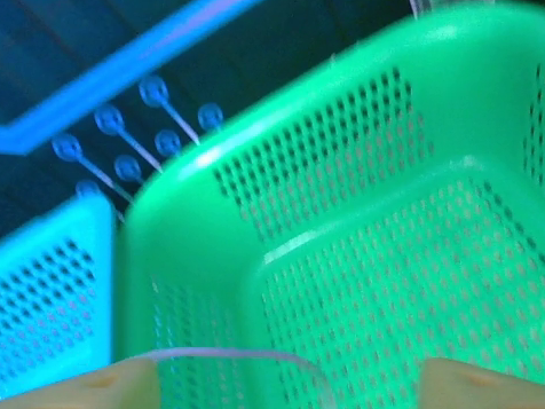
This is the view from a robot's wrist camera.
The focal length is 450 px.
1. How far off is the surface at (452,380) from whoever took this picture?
7.7 cm, roughly.
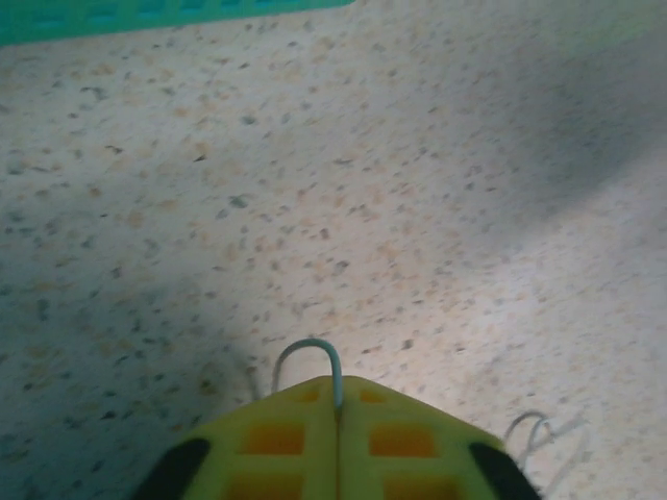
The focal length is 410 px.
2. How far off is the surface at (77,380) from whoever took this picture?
9.4 cm, roughly.
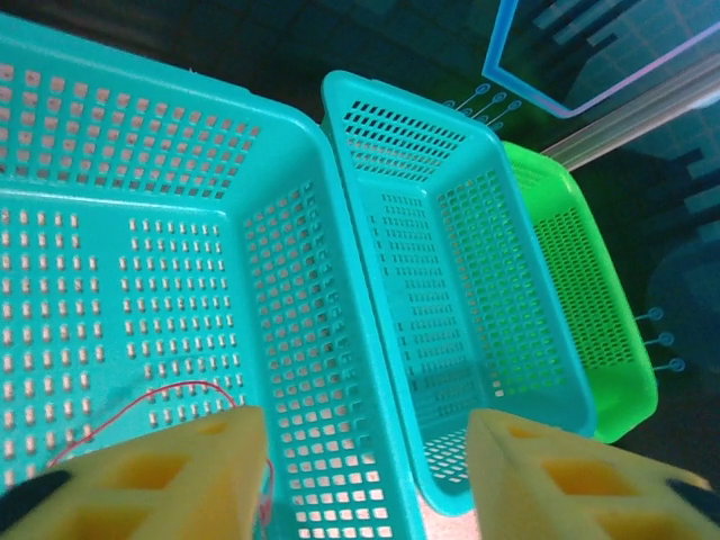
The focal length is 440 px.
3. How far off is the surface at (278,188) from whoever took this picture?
33.5 cm, roughly.
